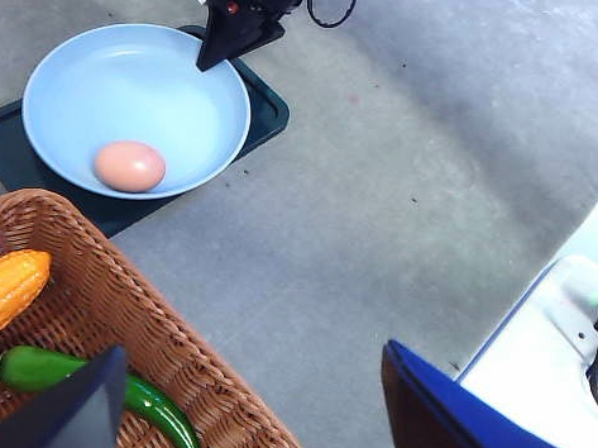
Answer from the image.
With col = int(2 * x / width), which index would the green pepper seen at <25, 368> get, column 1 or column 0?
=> column 0
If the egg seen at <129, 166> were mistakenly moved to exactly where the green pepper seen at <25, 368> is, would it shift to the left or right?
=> left
